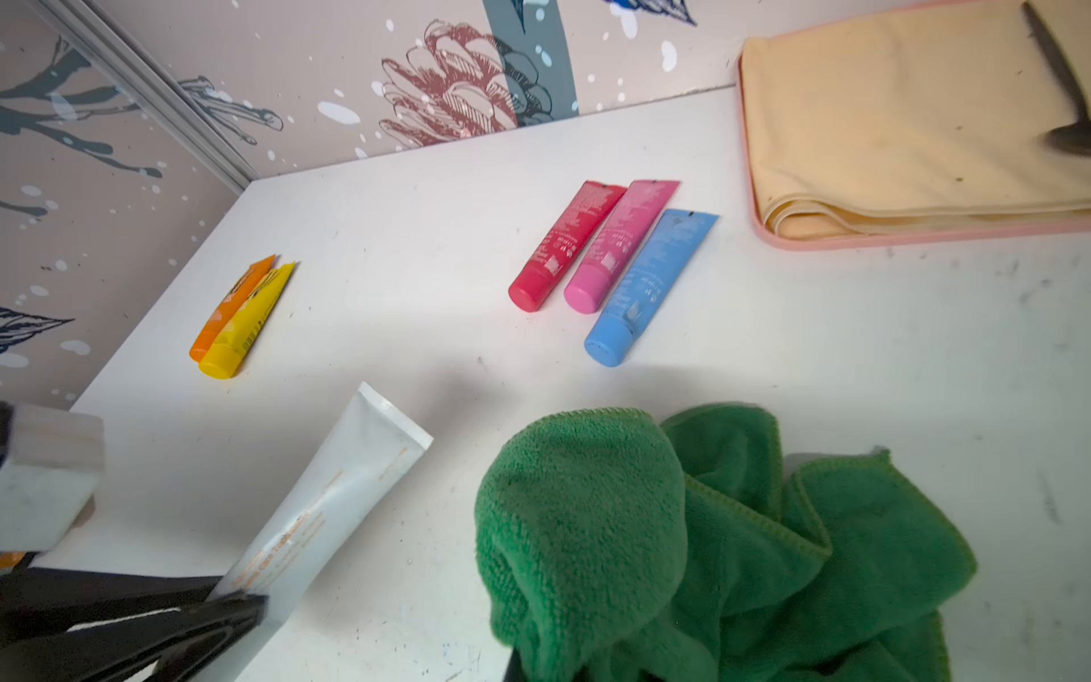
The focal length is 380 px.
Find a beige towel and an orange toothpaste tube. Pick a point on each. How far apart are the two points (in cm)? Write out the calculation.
Beige towel: pixel (903, 107), depth ≈ 29.6 cm
Orange toothpaste tube: pixel (244, 287), depth ≈ 44.1 cm
Offset in the image plane ≈ 63.8 cm
Depth offset = 44.1 - 29.6 = 14.5 cm
Total distance = √(offset in the image plane² + depth offset²) = √(63.8² + 14.5²) = 65.4 cm
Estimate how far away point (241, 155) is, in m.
0.648
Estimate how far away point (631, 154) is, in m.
0.380
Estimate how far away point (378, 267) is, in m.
0.407
